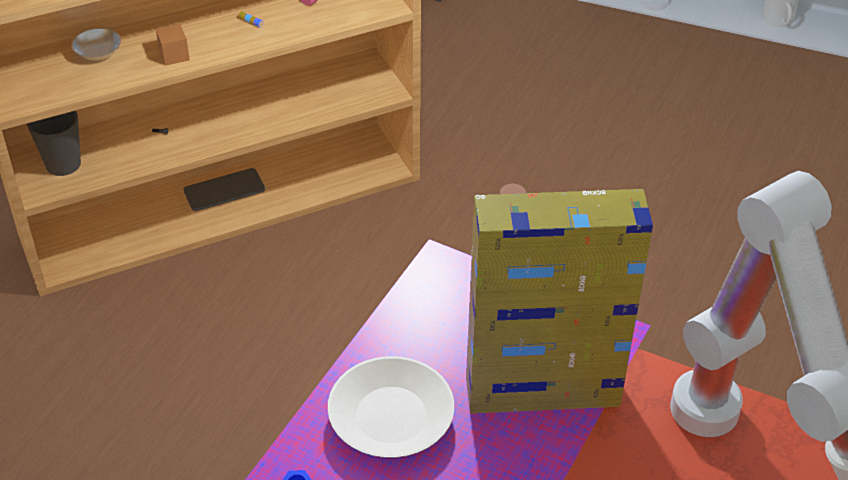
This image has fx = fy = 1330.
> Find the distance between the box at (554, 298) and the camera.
1.45 m.
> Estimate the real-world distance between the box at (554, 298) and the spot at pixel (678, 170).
1.44 m.
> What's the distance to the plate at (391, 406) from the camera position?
1.59 m.
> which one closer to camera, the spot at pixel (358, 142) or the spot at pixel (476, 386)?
The spot at pixel (476, 386).
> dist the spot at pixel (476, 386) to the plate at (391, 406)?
0.11 m.
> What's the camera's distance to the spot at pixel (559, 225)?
1.38 m.
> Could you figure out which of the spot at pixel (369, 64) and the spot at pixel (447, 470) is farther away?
The spot at pixel (369, 64).
